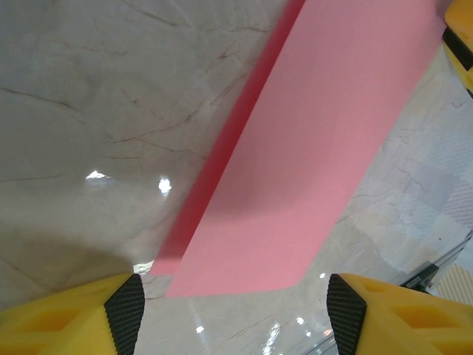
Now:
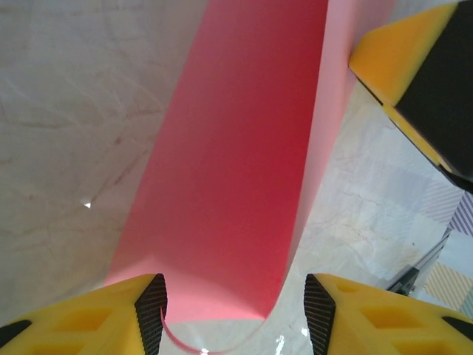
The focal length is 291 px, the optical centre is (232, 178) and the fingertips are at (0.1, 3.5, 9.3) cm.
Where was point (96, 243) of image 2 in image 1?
[181, 168]
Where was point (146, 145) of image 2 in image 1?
[246, 67]
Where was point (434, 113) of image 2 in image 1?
out of view
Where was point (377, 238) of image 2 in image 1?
[412, 225]
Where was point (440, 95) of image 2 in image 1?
out of view
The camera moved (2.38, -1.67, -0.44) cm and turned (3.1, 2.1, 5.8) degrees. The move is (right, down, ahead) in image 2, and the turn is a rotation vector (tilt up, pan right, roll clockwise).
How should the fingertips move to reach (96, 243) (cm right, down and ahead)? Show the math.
Match in image 1: (181, 168)
Lens distortion: small
Corrected for the turn = (181, 168) rotated by (-3.1, -2.1, -5.8) degrees = (170, 189)
Parallax in x = 170 - 96 = 74 px
Pixels from centre = 170 - 232 = -62 px
Depth = (focal length × move right - pixels from centre × move ahead) / parallax = (291 × 2.38 - (-62) × (-0.44)) / 74 = (692.58 - 27.28) / 74 = 665.3 / 74 = 9.0 cm
Right of the camera = (x - centre x) × depth / focal length = (96 - 232) × 9.0 / 291 = -4.2 cm
Down from the camera = (y - centre y) × depth / focal length = (243 - 178) × 9.0 / 291 = 2.0 cm
From the fingertips = (right, down, depth) - fingertips = (-4.2, 2.0, 9.0) - (0.1, 3.5, 9.3) = (-4.3, -1.5, -0.3) cm
Between the fingers? maybe
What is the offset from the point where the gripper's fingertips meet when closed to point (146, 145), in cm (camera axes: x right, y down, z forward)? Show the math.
Match in image 1: (246, 67)
Lens distortion: small
Corrected for the turn = (246, 67) rotated by (-3.1, -2.1, -5.8) degrees = (225, 84)
Parallax in x = 225 - 146 = 79 px
Pixels from centre = 225 - 232 = -7 px
Depth = (focal length × move right - pixels from centre × move ahead) / parallax = (291 × 2.38 - (-7) × (-0.44)) / 79 = (692.58 - 3.08) / 79 = 689.5 / 79 = 8.7 cm
Right of the camera = (x - centre x) × depth / focal length = (146 - 232) × 8.7 / 291 = -2.6 cm
Down from the camera = (y - centre y) × depth / focal length = (145 - 178) × 8.7 / 291 = -1.0 cm
From the fingertips = (right, down, depth) - fingertips = (-2.6, -1.0, 8.7) - (0.1, 3.5, 9.3) = (-2.7, -4.5, -0.6) cm
Between the fingers? no
